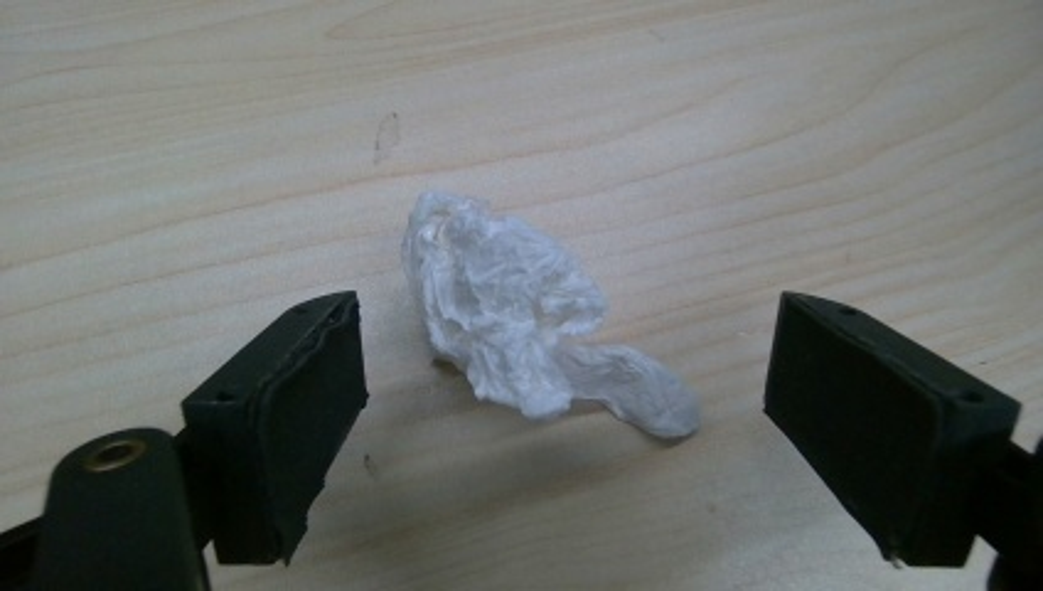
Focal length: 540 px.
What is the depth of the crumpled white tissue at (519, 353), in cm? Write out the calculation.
Physical size ≈ 2.9 cm
Opposite edges: (478, 397), (589, 279)
Size in pixels = sqrt((589 - 478)^2 + (397 - 279)^2) = 162 px
Distance from the camera = focal length * physical size / size in pixels = 540 * 2.9 / 162 = 9.7 cm
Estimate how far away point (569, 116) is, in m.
0.144
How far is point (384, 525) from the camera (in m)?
0.106
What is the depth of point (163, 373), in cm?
11.5
